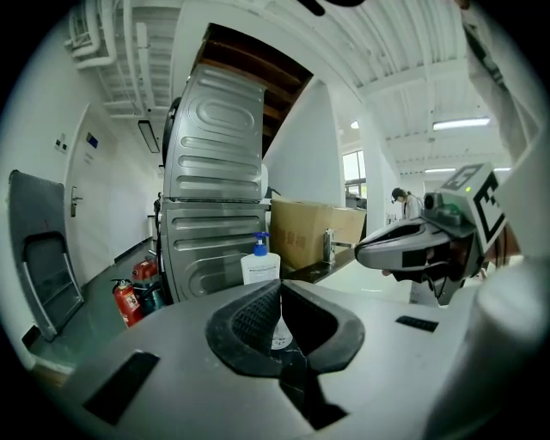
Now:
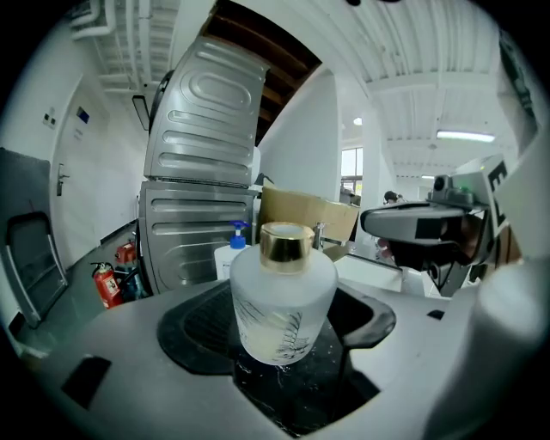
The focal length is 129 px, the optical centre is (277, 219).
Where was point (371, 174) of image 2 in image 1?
[374, 175]
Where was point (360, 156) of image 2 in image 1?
[361, 159]
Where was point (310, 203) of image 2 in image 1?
[318, 211]
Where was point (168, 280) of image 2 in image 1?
[189, 293]
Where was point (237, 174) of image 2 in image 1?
[248, 190]
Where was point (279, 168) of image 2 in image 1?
[284, 179]
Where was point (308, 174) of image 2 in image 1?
[312, 183]
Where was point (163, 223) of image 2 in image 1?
[184, 239]
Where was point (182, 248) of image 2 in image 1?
[201, 262]
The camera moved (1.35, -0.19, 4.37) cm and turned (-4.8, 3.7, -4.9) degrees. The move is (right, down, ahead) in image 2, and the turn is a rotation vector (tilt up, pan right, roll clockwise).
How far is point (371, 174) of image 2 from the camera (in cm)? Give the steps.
Same point in image 1: (374, 175)
Lens distortion: too large to triangulate
Depth ~ 143.3 cm
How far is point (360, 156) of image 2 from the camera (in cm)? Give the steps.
Same point in image 1: (361, 159)
Lens distortion: too large to triangulate
Depth ~ 578.2 cm
